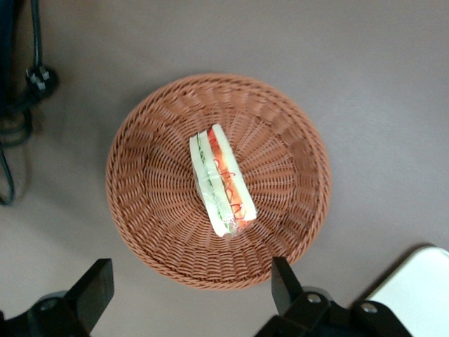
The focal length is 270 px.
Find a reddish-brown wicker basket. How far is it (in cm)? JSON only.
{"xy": [158, 210], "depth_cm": 40.7}
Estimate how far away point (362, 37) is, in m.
0.351
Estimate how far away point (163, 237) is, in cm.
40.8
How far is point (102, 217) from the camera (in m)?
0.429
